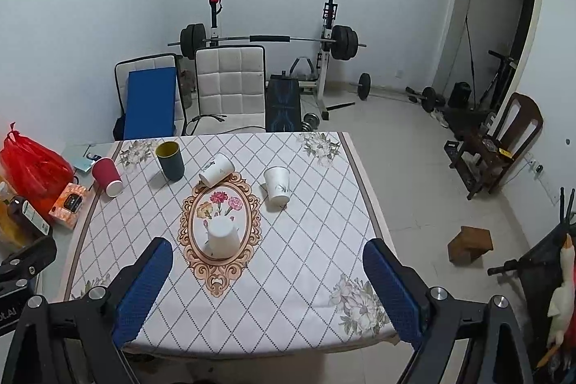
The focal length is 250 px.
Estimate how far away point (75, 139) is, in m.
0.926
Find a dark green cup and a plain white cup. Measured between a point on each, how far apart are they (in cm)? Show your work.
Dark green cup: pixel (167, 153), depth: about 62.7 cm
Plain white cup: pixel (219, 166), depth: about 60.9 cm
Difference in the image plane: about 15.4 cm
Depth difference = 62.7 - 60.9 = 1.8 cm
Total distance = sqrt(difference in the image plane^2 + depth difference^2) = sqrt(15.4^2 + 1.8^2) = 15.5 cm
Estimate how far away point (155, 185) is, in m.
0.623
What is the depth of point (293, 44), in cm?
222.8
